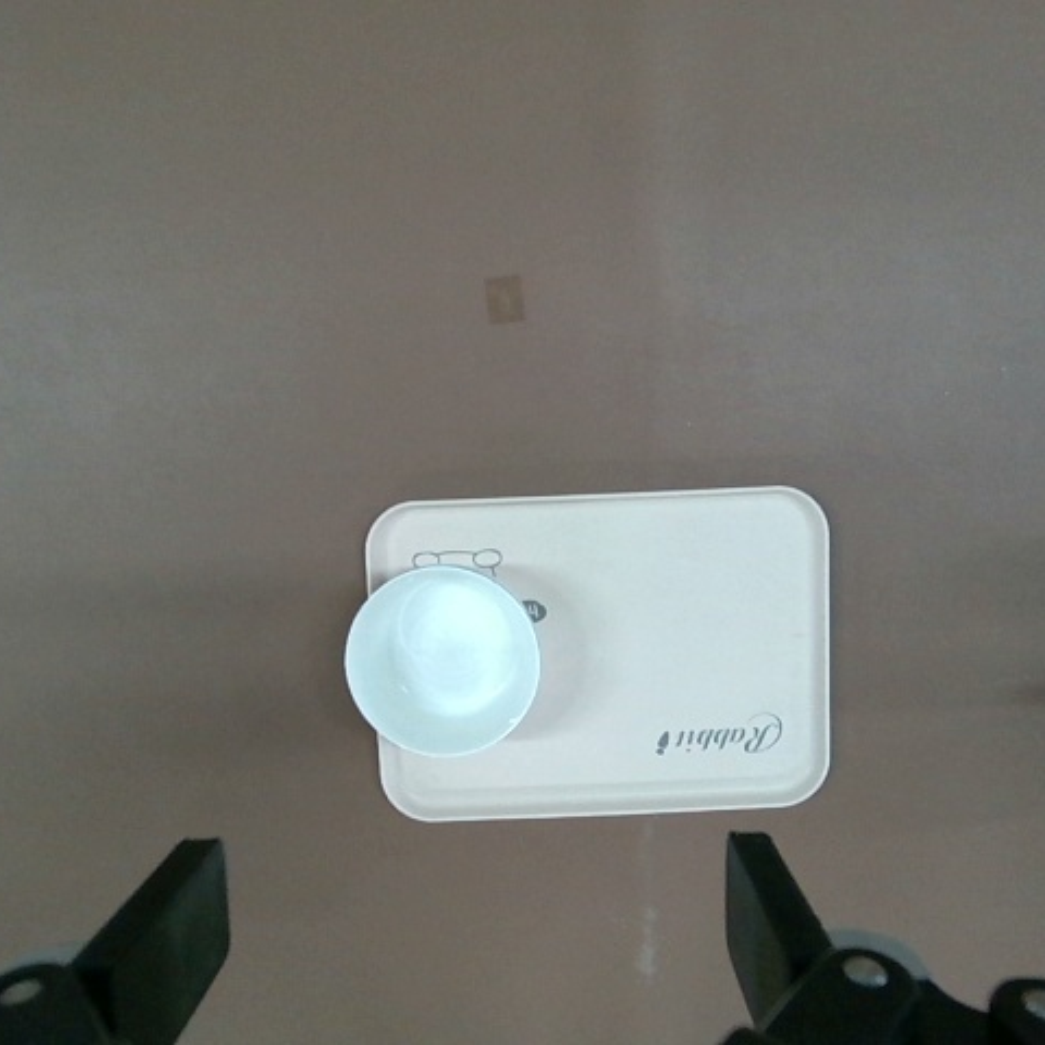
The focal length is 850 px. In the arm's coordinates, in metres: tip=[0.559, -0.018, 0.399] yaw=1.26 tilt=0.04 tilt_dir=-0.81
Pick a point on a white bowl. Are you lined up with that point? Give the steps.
White bowl: at (443, 658)
Going straight down, the gripper lands at: (530, 551)
Error right in the picture: about -0.058 m
Error up in the picture: about -0.067 m
Picture right, in the arm's axes = (cos(yaw), sin(yaw)) = (cos(1.26), sin(1.26)) = (0.306, 0.952)
Picture up, in the arm's axes = (-sin(yaw), cos(yaw)) = (-0.952, 0.306)
Move = error right * picture right + error up * picture up = -0.058 * (0.306, 0.952) + (-0.067) * (-0.952, 0.306) = (0.046, -0.076) m
Goal = tip + move = (0.559, -0.018) + (0.046, -0.076) = (0.605, -0.094) m
Length of the move = sqrt(0.046^2 + (-0.076)^2) = 0.089 m
Lined up (within 0.02 m)? 0.089 >= 0.02, so no
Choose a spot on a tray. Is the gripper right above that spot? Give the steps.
Tray: at (673, 604)
Going straight down, the gripper lands at: (530, 551)
Error right in the picture: about 0.095 m
Error up in the picture: about -0.037 m
Picture right, in the arm's axes = (cos(yaw), sin(yaw)) = (cos(1.26), sin(1.26)) = (0.306, 0.952)
Picture up, in the arm's axes = (-sin(yaw), cos(yaw)) = (-0.952, 0.306)
Move = error right * picture right + error up * picture up = 0.095 * (0.306, 0.952) + (-0.037) * (-0.952, 0.306) = (0.064, 0.079) m
Goal = tip + move = (0.559, -0.018) + (0.064, 0.079) = (0.623, 0.061) m
Length of the move = sqrt(0.064^2 + 0.079^2) = 0.102 m
Lined up (within 0.02 m)? 0.102 >= 0.02, so no
